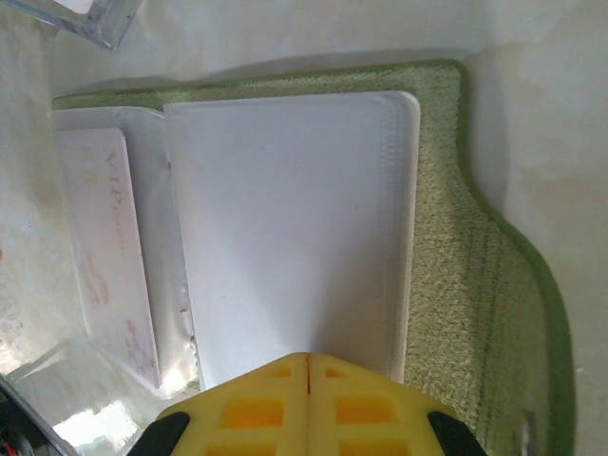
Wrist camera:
Query: Which of the spot at (333,422) and the spot at (181,370) is at the greater distance from the camera?
Result: the spot at (181,370)
Query: What's the difference between how far the spot at (63,329) is and how far the spot at (149,254) is from the camera?
Result: 104 mm
Query: What distance is the spot at (499,299) from the camera at?
Result: 70 mm
Query: Which one is more distant from the lens: the spot at (536,349) or the spot at (214,161)?
Result: the spot at (214,161)
